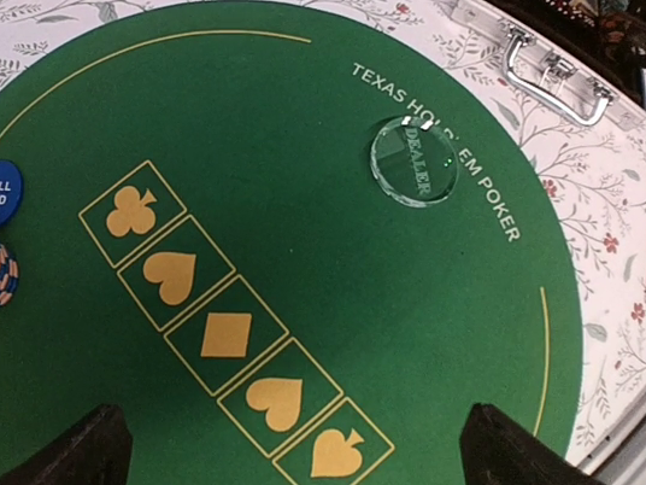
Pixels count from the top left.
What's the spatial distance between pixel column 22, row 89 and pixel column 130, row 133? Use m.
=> 0.105
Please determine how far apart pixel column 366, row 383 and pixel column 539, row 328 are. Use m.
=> 0.124
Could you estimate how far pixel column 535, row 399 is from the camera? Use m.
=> 0.233
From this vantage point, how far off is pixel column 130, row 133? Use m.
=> 0.233
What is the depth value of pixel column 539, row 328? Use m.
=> 0.245
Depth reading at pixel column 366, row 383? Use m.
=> 0.220
